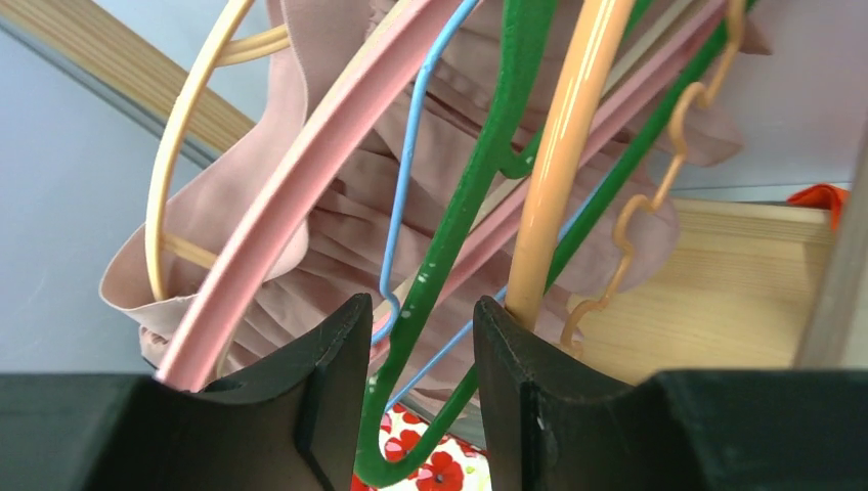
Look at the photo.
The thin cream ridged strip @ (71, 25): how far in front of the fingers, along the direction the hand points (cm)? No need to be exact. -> ~26 centimetres
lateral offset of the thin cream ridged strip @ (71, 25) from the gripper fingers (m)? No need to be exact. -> Left: 0.27 metres
